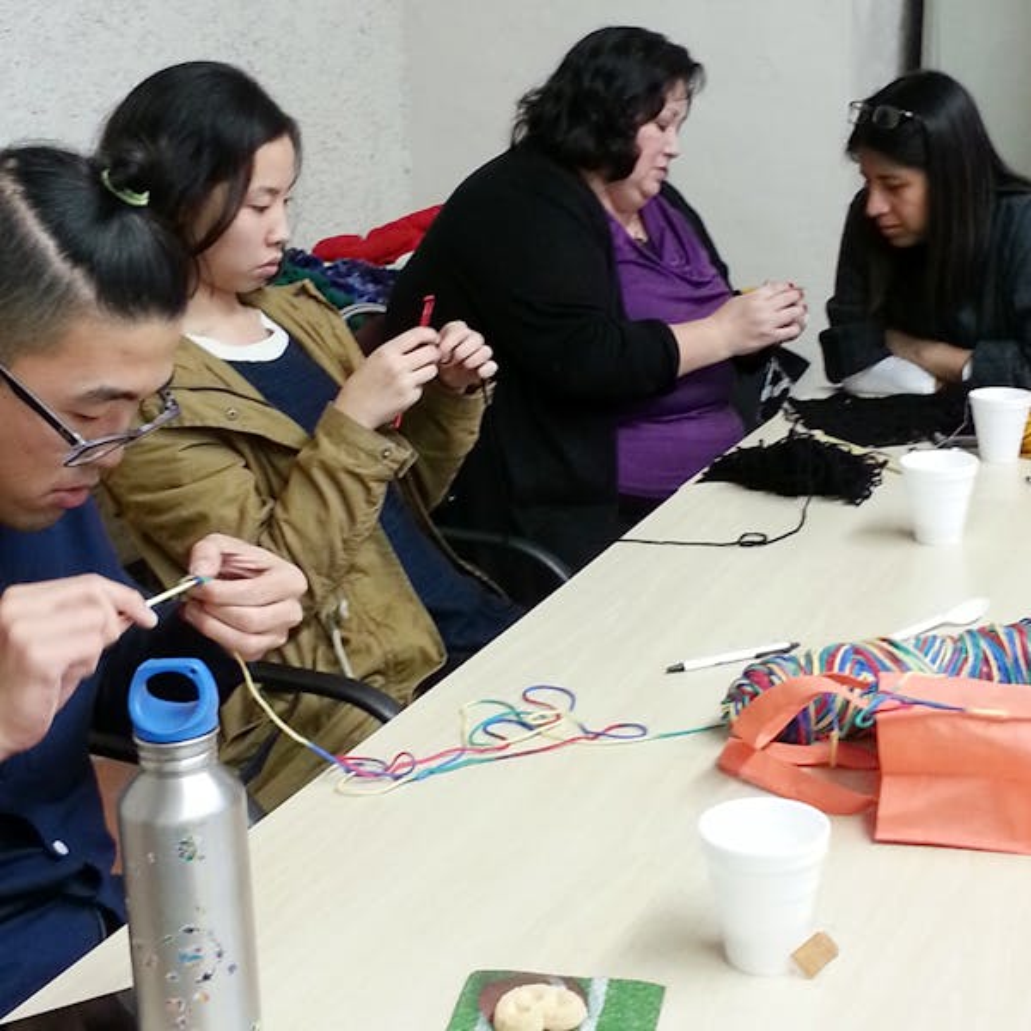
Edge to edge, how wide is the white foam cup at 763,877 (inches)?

2.6in

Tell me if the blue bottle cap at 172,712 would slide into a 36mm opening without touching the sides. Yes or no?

no

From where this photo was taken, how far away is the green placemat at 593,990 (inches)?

56.4in

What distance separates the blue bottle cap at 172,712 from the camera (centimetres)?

131.5cm

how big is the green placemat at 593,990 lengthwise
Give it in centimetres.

12.2cm

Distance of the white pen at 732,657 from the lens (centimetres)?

184.8cm

